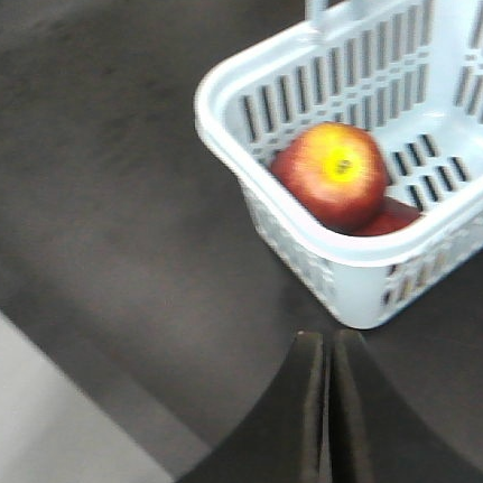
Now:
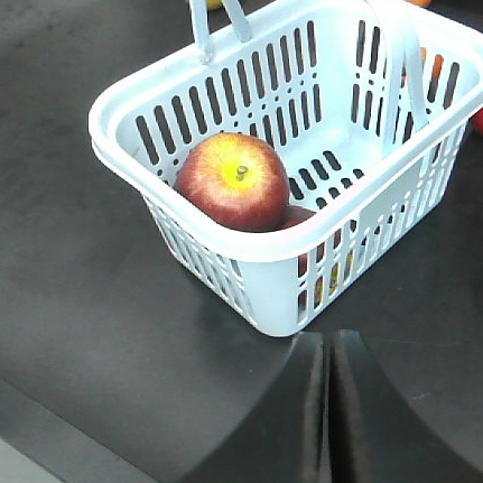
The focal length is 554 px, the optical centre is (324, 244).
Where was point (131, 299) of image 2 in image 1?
[218, 272]
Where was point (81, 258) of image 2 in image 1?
[174, 224]
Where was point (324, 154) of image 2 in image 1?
[421, 137]
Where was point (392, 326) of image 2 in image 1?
[476, 331]
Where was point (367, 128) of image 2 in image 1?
[470, 113]
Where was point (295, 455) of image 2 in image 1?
on the gripper
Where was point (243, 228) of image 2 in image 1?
[339, 224]
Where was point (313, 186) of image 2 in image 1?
[405, 172]
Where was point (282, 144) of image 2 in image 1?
[380, 125]
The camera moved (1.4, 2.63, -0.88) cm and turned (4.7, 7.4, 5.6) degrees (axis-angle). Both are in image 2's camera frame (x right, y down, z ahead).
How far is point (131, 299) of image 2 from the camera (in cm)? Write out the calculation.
In image 1: (218, 272)
Lens distortion: small
Without the rotation = (218, 272) rotated by (-4.7, -7.4, -5.6) degrees = (146, 334)
Parallax in y = 334 − 299 = 35 px
Pixels from centre = 334 − 244 = 90 px
Depth = (focal length × move down − pixels from centre × move ahead) ÷ parallax = (554 × 2.63 − 90 × (-0.88)) ÷ 35 = (1457.02 − (-79.2)) ÷ 35 = 1536.22 ÷ 35 = 43.9 cm
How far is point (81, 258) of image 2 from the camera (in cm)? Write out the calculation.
In image 1: (174, 224)
Lens distortion: small
Without the rotation = (174, 224) rotated by (-4.7, -7.4, -5.6) degrees = (95, 289)
Parallax in y = 289 − 258 = 31 px
Pixels from centre = 289 − 244 = 45 px
Depth = (focal length × move down − pixels from centre × move ahead) ÷ parallax = (554 × 2.63 − 45 × (-0.88)) ÷ 31 = (1457.02 − (-39.6)) ÷ 31 = 1496.62 ÷ 31 = 48.3 cm
